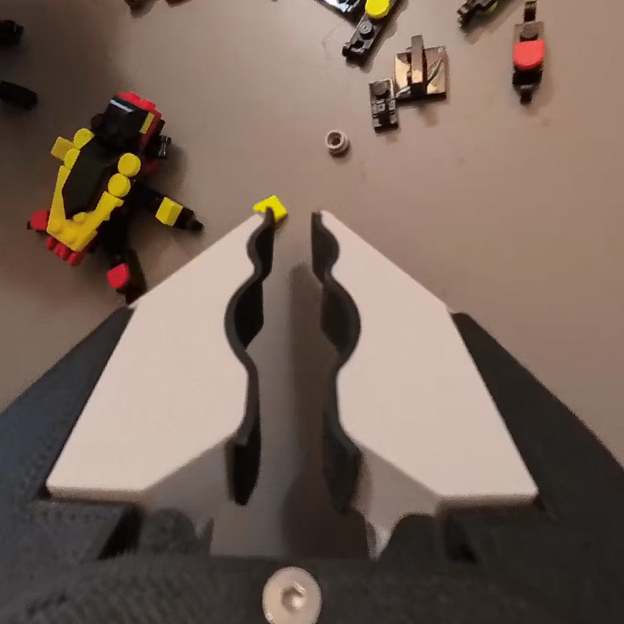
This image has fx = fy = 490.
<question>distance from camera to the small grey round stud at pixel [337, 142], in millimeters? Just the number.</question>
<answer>162</answer>
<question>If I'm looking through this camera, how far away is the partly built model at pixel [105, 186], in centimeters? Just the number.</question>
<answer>16.8</answer>
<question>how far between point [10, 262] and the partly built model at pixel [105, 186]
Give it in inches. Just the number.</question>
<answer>2.8</answer>
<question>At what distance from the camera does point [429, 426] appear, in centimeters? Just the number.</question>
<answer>7.5</answer>
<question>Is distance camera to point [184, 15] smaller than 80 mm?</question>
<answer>no</answer>
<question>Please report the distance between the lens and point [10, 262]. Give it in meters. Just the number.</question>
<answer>0.206</answer>
